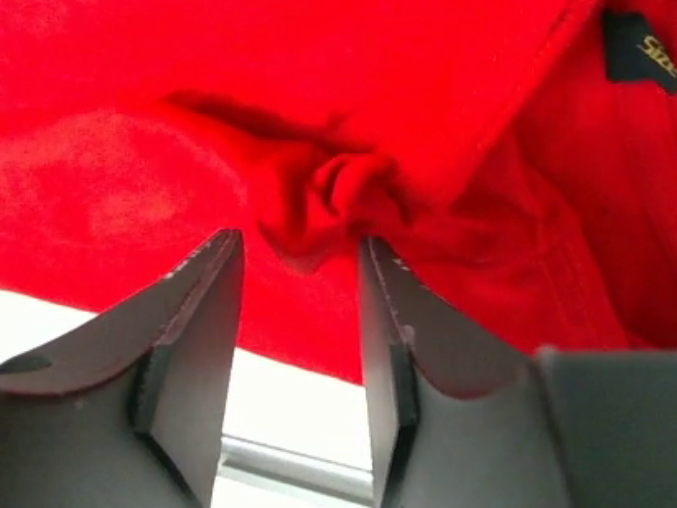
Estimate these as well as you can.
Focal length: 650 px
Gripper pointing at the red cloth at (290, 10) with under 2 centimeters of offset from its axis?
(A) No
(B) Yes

A

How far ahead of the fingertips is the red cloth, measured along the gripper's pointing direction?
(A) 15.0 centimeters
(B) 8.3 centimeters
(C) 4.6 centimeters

C

